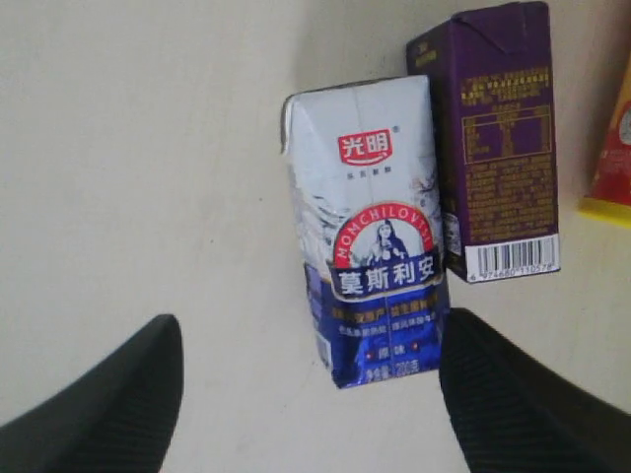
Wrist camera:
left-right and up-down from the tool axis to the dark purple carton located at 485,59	5 centimeters to the right, then 6 centimeters up
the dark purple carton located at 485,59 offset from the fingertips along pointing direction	5 centimeters
